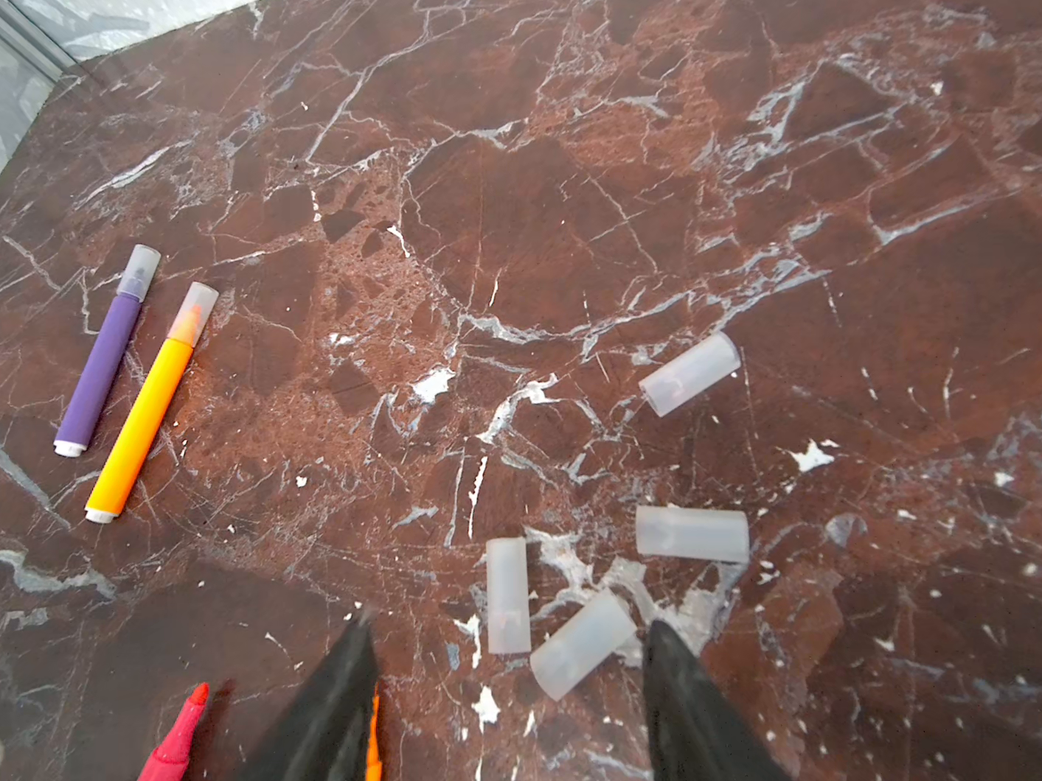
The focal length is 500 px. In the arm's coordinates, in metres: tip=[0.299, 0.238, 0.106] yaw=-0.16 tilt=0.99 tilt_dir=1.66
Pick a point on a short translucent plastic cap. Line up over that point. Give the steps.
Short translucent plastic cap: at (683, 378)
Going straight down, the gripper lands at: (594, 639)
Offset right in the image ~ 0.040 m
Offset up in the image ~ 0.082 m
Image right, in the arm's axes = (cos(yaw), sin(yaw)) = (cos(-0.16), sin(-0.16)) = (0.987, -0.159)
Image up, in the arm's axes = (-sin(yaw), cos(yaw)) = (0.159, 0.987)
Move = offset right * image right + offset up * image up = 0.040 * (0.987, -0.159) + 0.082 * (0.159, 0.987) = (0.053, 0.075) m
Target = tip + move = (0.299, 0.238) + (0.053, 0.075) = (0.352, 0.313) m
Length of the move = sqrt(0.053**2 + 0.075**2) = 0.092 m
Lined up to begin with (within 0.02 m)? 0.092 >= 0.02, so no
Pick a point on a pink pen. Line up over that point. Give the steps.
Pink pen: at (158, 768)
Going straight down, the gripper lands at: (594, 639)
Offset right in the image ~ -0.175 m
Offset up in the image ~ -0.045 m
Image right, in the arm's axes = (cos(yaw), sin(yaw)) = (cos(-0.16), sin(-0.16)) = (0.987, -0.159)
Image up, in the arm's axes = (-sin(yaw), cos(yaw)) = (0.159, 0.987)
Move = offset right * image right + offset up * image up = -0.175 * (0.987, -0.159) + (-0.045) * (0.159, 0.987) = (-0.180, -0.017) m
Target = tip + move = (0.299, 0.238) + (-0.180, -0.017) = (0.119, 0.221) m
Length of the move = sqrt((-0.180)**2 + (-0.017)**2) = 0.181 m
Lined up to begin with (within 0.02 m)? 0.181 >= 0.02, so no
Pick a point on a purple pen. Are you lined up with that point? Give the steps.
Purple pen: at (88, 399)
Going straight down, the gripper lands at: (594, 639)
Offset right in the image ~ -0.298 m
Offset up in the image ~ 0.116 m
Image right, in the arm's axes = (cos(yaw), sin(yaw)) = (cos(-0.16), sin(-0.16)) = (0.987, -0.159)
Image up, in the arm's axes = (-sin(yaw), cos(yaw)) = (0.159, 0.987)
Move = offset right * image right + offset up * image up = -0.298 * (0.987, -0.159) + 0.116 * (0.159, 0.987) = (-0.276, 0.162) m
Target = tip + move = (0.299, 0.238) + (-0.276, 0.162) = (0.023, 0.400) m
Length of the move = sqrt((-0.276)**2 + 0.162**2) = 0.320 m
Lined up (within 0.02 m)? 0.320 >= 0.02, so no
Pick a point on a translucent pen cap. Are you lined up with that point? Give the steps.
Translucent pen cap: at (192, 316)
Going straight down, the gripper lands at: (594, 639)
Offset right in the image ~ -0.232 m
Offset up in the image ~ 0.158 m
Image right, in the arm's axes = (cos(yaw), sin(yaw)) = (cos(-0.16), sin(-0.16)) = (0.987, -0.159)
Image up, in the arm's axes = (-sin(yaw), cos(yaw)) = (0.159, 0.987)
Move = offset right * image right + offset up * image up = -0.232 * (0.987, -0.159) + 0.158 * (0.159, 0.987) = (-0.204, 0.193) m
Target = tip + move = (0.299, 0.238) + (-0.204, 0.193) = (0.095, 0.431) m
Length of the move = sqrt((-0.204)**2 + 0.193**2) = 0.281 m
Lined up (within 0.02 m)? 0.281 >= 0.02, so no
